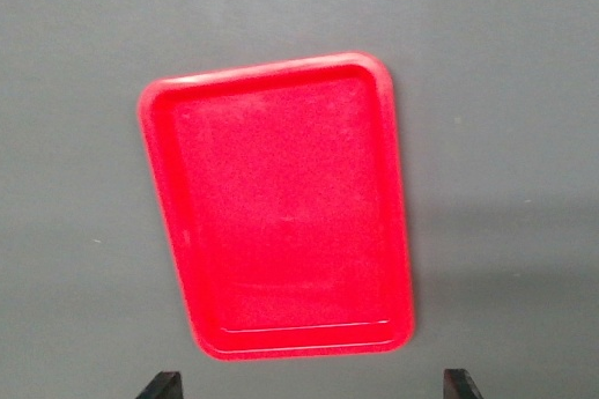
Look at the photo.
> I'm curious how wide the red tray is.
~26.5 cm
> Estimate how far from the lens the red tray is.
~49.7 cm
